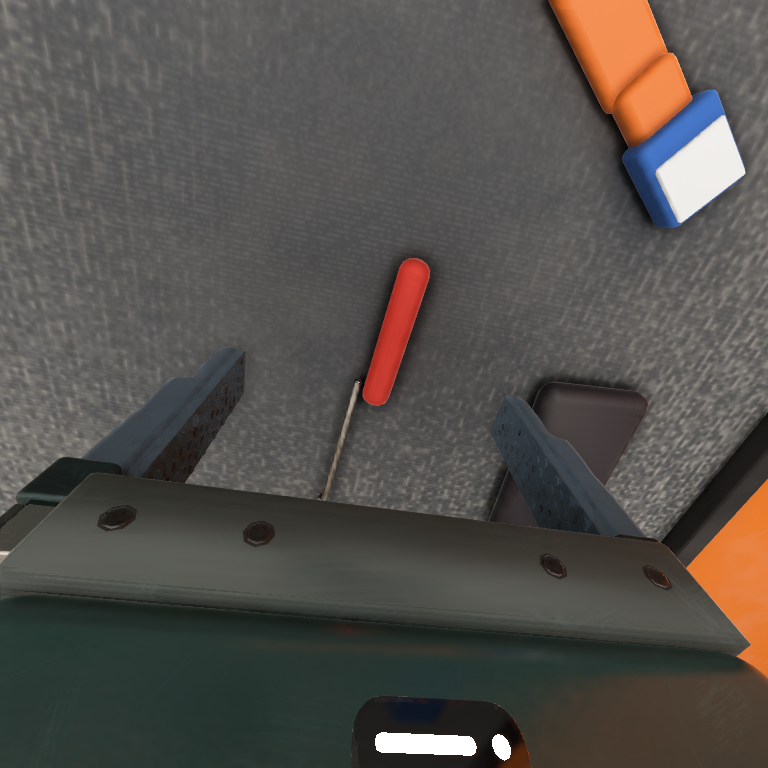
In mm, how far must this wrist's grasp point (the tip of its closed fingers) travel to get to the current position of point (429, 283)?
59

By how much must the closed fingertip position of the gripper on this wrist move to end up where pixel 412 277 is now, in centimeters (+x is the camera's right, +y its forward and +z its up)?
(1.5, -0.2, 5.0)

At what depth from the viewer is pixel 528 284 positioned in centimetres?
16.7

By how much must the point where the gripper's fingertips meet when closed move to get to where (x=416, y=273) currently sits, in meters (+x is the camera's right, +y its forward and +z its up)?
(0.017, -0.002, 0.052)

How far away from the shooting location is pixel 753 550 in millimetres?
293

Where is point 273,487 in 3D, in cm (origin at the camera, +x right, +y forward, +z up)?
(-6.9, 21.9, -6.5)

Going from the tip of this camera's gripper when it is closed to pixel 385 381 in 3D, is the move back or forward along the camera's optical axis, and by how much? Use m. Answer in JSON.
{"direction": "forward", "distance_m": 0.020}

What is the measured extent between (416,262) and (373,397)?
0.220 feet

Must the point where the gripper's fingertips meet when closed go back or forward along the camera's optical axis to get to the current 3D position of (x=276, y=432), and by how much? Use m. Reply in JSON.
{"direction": "forward", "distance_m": 0.048}

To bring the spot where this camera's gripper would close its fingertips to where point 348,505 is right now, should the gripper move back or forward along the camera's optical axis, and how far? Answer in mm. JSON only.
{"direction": "back", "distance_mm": 88}

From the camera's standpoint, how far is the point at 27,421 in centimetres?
19.2

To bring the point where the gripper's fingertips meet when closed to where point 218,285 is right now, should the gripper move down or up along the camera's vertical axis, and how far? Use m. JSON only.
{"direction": "up", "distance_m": 0.050}

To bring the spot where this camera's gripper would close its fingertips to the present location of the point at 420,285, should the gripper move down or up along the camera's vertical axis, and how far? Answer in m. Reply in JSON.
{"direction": "up", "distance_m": 0.047}

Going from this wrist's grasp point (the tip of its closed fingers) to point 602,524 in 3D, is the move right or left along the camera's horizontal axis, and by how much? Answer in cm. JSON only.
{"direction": "right", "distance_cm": 6.1}

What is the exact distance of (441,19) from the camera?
4.87 inches

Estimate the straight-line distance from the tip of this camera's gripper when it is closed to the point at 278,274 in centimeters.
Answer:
7.1

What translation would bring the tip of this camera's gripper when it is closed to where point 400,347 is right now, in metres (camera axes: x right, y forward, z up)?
(0.011, 0.013, 0.021)

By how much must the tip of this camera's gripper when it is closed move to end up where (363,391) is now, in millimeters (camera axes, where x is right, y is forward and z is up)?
(-7, 28, 0)
